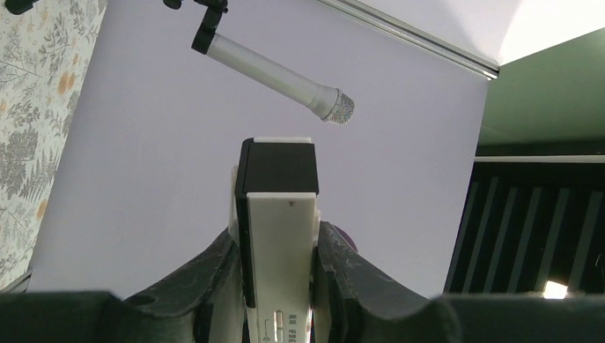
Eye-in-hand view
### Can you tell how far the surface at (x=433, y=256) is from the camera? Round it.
Maybe 100 cm.

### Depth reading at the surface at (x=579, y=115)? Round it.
Its depth is about 246 cm.

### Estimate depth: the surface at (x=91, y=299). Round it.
The surface at (x=91, y=299) sits about 3 cm away.

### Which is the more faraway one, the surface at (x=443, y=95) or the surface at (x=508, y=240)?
That would be the surface at (x=508, y=240).

